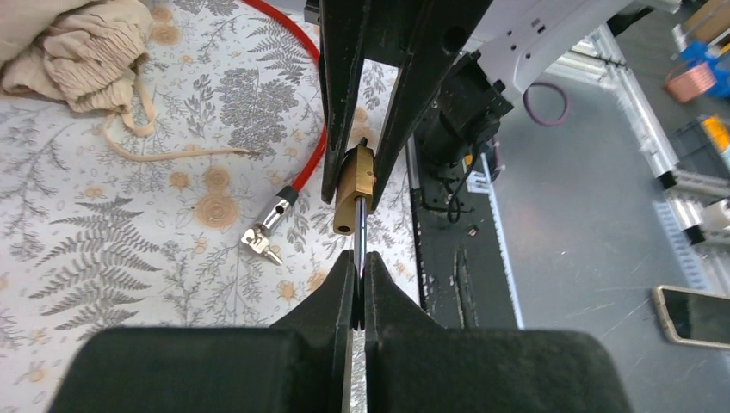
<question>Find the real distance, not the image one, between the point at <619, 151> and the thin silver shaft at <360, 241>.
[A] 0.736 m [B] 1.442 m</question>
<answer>A</answer>
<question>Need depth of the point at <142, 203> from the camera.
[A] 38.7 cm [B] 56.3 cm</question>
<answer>A</answer>
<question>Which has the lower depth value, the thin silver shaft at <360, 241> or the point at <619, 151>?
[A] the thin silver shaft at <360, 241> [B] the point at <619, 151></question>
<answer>A</answer>
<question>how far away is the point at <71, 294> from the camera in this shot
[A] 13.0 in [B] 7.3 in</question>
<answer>A</answer>
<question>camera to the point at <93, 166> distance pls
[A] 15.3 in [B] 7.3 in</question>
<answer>A</answer>
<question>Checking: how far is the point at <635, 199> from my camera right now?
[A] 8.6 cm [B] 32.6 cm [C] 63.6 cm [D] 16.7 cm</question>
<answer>C</answer>
